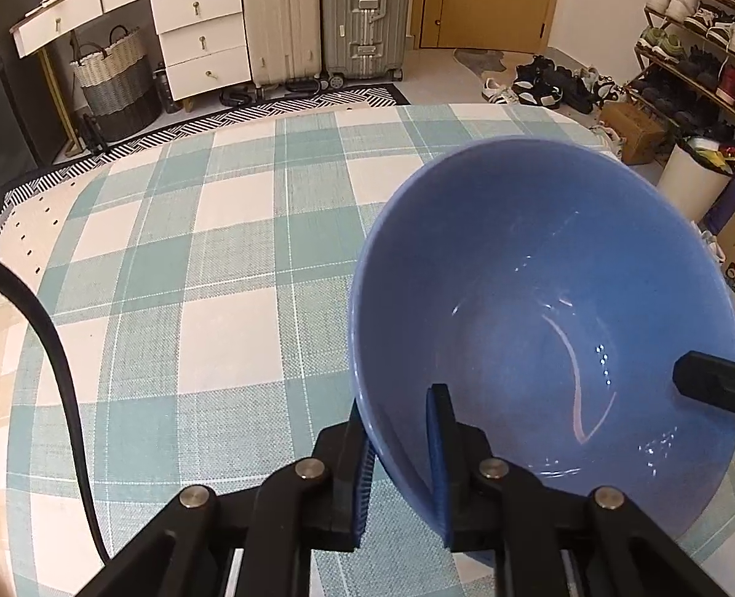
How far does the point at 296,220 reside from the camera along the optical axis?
395mm

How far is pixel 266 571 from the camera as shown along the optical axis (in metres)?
0.05

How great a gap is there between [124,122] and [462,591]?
224.6 cm

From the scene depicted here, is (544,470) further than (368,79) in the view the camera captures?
No

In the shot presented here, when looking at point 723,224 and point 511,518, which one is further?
point 723,224

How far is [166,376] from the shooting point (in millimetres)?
288

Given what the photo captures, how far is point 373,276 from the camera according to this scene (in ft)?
0.48

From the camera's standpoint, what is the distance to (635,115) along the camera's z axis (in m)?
1.37

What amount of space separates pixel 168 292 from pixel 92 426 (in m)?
0.15

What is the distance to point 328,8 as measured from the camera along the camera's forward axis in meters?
1.44

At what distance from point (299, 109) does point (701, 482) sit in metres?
1.91

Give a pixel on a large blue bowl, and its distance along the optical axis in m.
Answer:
(536, 312), 0.218 m

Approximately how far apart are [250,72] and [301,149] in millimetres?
1573

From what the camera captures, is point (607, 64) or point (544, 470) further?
point (607, 64)

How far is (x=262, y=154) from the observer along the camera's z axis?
18.67 inches

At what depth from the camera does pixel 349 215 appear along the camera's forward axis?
397mm

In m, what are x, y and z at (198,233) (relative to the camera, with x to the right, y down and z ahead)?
(-0.189, -0.072, 0.388)

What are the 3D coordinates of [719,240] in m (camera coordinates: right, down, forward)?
(1.386, -0.235, 0.990)

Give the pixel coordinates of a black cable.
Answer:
(63,373)
